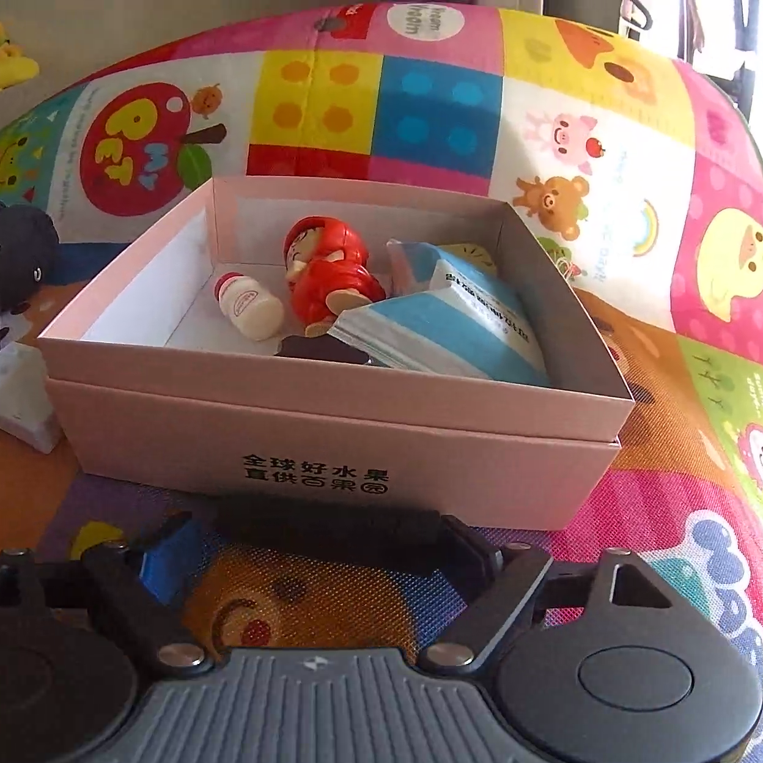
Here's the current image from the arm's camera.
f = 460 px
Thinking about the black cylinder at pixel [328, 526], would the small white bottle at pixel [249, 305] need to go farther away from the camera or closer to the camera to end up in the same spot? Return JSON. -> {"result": "closer"}
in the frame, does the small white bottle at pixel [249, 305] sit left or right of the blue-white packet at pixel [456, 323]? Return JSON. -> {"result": "left"}
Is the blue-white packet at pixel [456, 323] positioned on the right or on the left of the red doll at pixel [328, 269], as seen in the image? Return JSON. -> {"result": "right"}
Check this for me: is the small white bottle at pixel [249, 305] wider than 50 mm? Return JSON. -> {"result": false}
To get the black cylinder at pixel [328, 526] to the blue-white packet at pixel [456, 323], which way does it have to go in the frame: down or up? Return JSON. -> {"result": "up"}
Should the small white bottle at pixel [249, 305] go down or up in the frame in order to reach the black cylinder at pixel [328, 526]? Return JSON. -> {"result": "down"}
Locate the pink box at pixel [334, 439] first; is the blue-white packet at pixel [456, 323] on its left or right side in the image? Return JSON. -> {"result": "right"}
